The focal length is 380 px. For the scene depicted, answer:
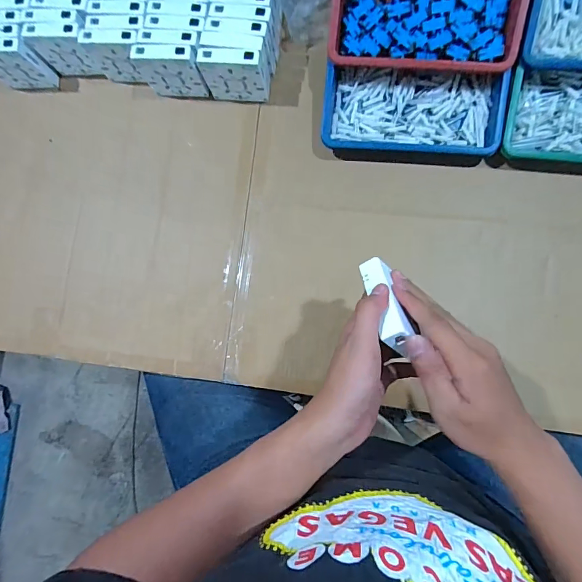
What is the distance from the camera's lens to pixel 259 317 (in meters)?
0.558

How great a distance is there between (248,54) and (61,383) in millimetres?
1302

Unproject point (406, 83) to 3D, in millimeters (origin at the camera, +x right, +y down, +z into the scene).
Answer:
(161, -288, 534)

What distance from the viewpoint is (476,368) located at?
0.303 metres

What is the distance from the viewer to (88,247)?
602mm

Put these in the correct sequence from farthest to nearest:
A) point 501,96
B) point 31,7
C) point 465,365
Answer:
point 31,7, point 501,96, point 465,365

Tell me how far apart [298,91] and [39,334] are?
550 mm

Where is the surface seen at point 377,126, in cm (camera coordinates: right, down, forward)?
(12.3, -23.3, 54.4)

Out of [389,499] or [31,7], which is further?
[31,7]

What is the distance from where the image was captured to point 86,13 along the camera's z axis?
53.2cm

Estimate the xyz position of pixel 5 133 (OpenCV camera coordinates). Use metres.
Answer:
(-0.471, -0.260, 0.634)

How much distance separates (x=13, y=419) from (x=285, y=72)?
4.779 feet

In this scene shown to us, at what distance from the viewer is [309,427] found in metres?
0.312

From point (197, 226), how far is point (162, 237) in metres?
0.064

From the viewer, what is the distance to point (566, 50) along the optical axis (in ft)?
1.554

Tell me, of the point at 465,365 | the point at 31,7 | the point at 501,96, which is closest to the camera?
the point at 465,365

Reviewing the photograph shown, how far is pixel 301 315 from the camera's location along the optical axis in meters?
0.548

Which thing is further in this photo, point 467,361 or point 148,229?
point 148,229

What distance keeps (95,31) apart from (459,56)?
1.613ft

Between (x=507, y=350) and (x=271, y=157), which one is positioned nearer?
(x=507, y=350)

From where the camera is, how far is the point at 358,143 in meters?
0.544

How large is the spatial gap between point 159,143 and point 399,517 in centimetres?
59.3

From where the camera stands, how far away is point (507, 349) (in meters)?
0.510
